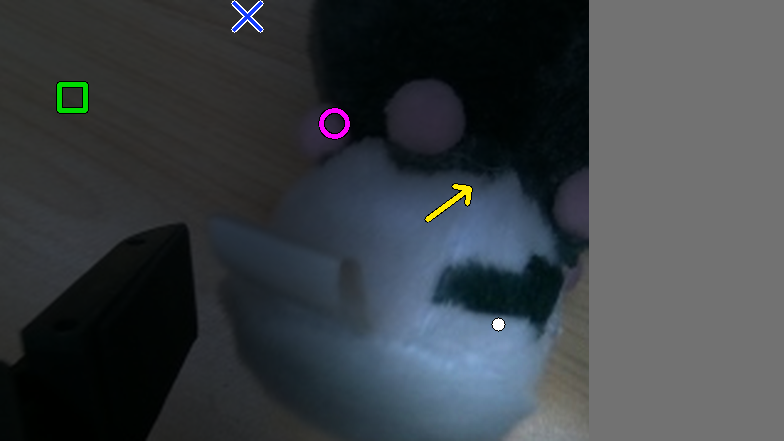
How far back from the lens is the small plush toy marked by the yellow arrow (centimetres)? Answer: It's about 6.2 cm away.
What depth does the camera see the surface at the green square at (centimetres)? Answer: The depth is 13.1 cm.
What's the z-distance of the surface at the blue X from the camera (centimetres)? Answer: 12.4 cm.
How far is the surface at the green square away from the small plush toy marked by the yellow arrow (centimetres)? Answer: Roughly 10.2 cm.
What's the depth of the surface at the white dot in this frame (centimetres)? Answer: It's 6.8 cm away.
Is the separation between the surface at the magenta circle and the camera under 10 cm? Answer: yes
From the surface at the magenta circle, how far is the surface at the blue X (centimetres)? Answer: Just about 6.5 cm.
